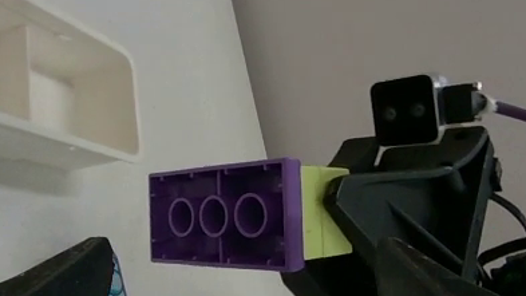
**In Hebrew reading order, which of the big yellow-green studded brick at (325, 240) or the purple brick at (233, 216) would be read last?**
the purple brick

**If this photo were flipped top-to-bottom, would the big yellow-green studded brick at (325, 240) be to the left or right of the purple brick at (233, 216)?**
right

